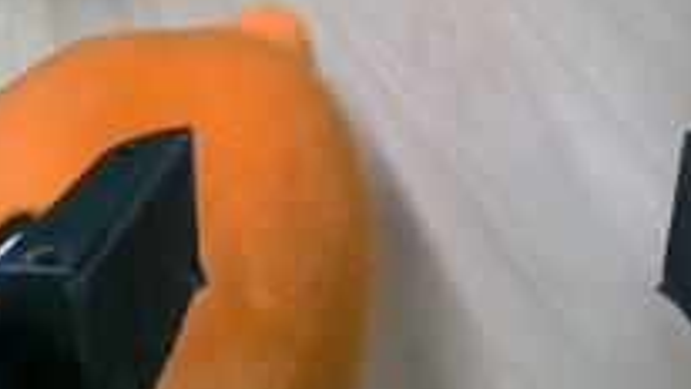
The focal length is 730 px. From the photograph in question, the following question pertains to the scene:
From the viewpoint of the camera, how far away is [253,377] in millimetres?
145

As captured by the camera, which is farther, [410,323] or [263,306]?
[410,323]

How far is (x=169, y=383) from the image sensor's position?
0.136 meters

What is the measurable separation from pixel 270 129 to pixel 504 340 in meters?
0.107

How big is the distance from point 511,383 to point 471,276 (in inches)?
1.43

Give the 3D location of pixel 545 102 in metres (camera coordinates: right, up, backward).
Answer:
(0.077, 0.036, -0.277)

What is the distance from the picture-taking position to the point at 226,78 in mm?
173

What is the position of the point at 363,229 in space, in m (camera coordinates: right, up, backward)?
(0.005, -0.008, -0.177)

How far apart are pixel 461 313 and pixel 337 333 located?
0.082 meters

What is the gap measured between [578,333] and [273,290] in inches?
4.53

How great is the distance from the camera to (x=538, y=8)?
307 mm

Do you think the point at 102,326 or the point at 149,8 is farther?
the point at 149,8

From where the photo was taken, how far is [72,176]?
147 mm

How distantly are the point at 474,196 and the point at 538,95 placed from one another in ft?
0.175

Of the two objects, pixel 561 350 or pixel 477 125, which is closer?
pixel 561 350

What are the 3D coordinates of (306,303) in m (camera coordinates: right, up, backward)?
(-0.008, -0.022, -0.155)

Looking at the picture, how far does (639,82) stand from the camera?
27.7 cm

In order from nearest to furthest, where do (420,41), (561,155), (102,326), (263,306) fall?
(102,326) → (263,306) → (561,155) → (420,41)

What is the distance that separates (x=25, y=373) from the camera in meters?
0.069

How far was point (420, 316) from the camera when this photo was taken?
0.235 metres

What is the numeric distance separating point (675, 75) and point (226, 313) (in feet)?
0.694

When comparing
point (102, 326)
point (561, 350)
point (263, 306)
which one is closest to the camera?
point (102, 326)

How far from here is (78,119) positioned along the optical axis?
0.516 feet
